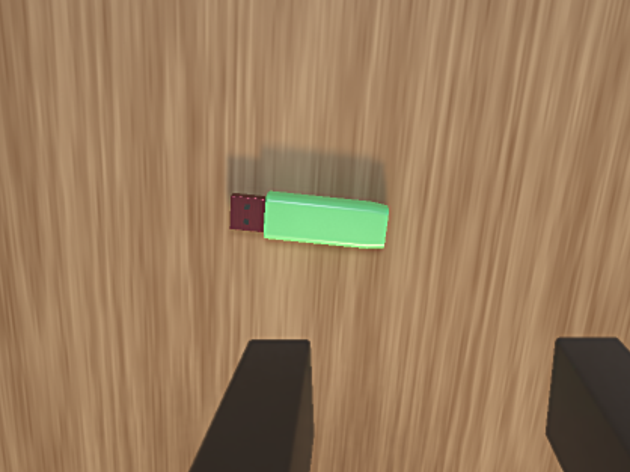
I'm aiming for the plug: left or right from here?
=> Left
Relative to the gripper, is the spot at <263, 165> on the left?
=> Yes
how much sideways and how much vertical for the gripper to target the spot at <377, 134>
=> 0.4 cm left and 1.7 cm up
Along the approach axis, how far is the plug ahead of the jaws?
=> 13.0 cm
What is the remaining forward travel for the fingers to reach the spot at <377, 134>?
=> 14.0 cm
